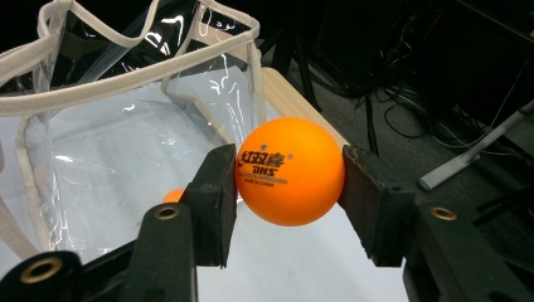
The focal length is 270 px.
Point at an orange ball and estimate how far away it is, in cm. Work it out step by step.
Pixel: (290, 171)
Endpoints: (236, 171), (344, 171)
Apparent span = 344 - 236 = 108 px
Actual span ≈ 3.6 cm
Distance = focal length * actual span / apparent span = 270 * 3.6 / 108 = 9.0 cm
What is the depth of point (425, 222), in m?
0.063
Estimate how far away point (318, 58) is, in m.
1.647
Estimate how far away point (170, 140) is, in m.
0.404
